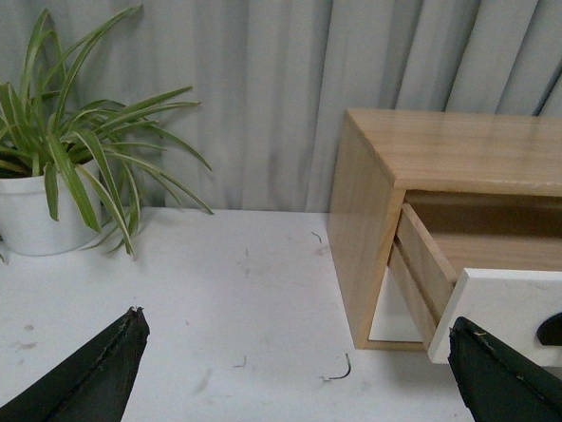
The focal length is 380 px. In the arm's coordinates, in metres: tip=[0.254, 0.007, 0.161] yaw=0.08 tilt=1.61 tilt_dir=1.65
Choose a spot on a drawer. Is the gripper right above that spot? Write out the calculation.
Drawer: pixel (504, 304)
Spot straight below the gripper: below the picture
Gap right in the picture ≈ 0.146 m
Gap up in the picture ≈ 0.105 m
Picture right, in the arm's axes = (cos(yaw), sin(yaw)) = (cos(0.08), sin(0.08)) = (0.997, 0.080)
Picture up, in the arm's axes = (-sin(yaw), cos(yaw)) = (-0.080, 0.997)
Move = gap right × picture right + gap up × picture up = 0.146 × (0.997, 0.080) + 0.105 × (-0.080, 0.997) = (0.137, 0.116) m
Goal = tip + move = (0.254, 0.007) + (0.137, 0.116) = (0.391, 0.123) m
Length of the move = √(0.137² + 0.116²) = 0.180 m
Lined up (within 0.02 m)? 0.180 ≥ 0.02, so no
